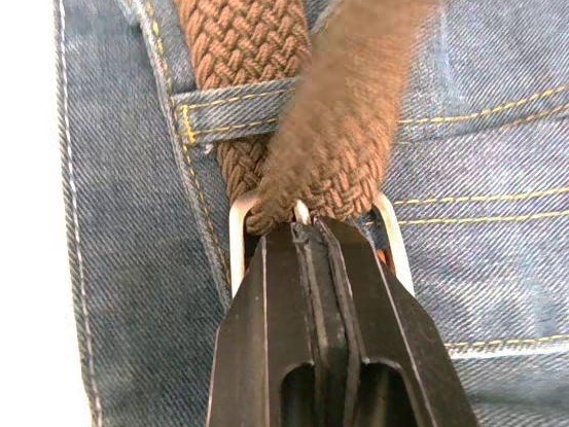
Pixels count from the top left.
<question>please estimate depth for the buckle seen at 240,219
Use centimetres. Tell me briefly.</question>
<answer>Estimated at 8.9 centimeters.</answer>
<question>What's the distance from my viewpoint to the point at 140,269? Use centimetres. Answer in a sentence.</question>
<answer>It's roughly 9.7 centimeters from the lens.</answer>
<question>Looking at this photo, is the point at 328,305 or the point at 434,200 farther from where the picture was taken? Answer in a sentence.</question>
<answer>The point at 434,200 is further.</answer>
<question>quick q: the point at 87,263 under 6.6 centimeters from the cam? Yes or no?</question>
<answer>no</answer>
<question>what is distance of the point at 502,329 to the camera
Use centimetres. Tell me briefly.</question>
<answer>About 9.6 centimeters.</answer>
